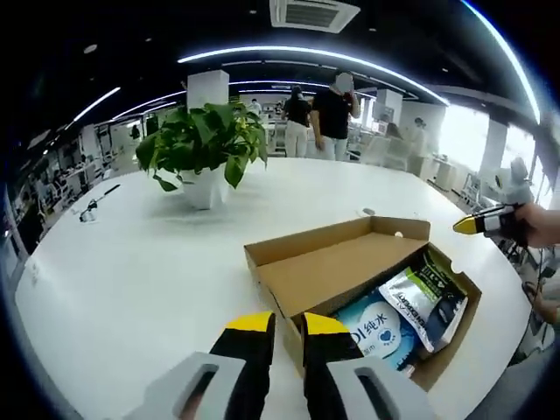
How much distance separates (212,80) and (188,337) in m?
5.73

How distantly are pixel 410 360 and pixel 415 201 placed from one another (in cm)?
67.0

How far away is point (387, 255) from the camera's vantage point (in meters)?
0.26

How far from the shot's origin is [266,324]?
0.08 metres

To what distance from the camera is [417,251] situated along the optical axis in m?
0.25

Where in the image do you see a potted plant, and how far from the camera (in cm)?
(203,149), 34.1 cm

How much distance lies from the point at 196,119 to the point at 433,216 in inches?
31.68

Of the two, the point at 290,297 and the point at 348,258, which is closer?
the point at 290,297

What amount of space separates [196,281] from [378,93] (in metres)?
6.34

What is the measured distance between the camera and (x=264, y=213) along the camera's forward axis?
48.4 centimetres

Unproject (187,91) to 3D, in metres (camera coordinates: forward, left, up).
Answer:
(3.542, 2.843, 3.835)

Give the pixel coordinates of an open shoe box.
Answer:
[350,280]

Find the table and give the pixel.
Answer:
[131,280]

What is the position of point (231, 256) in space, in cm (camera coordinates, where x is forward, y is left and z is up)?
(34.6, 11.2, -5.7)

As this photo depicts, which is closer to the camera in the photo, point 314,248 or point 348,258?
point 348,258

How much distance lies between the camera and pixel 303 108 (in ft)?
7.14

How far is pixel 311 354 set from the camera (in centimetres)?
6.0

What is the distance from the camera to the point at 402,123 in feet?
13.29

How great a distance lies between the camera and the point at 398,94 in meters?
3.64
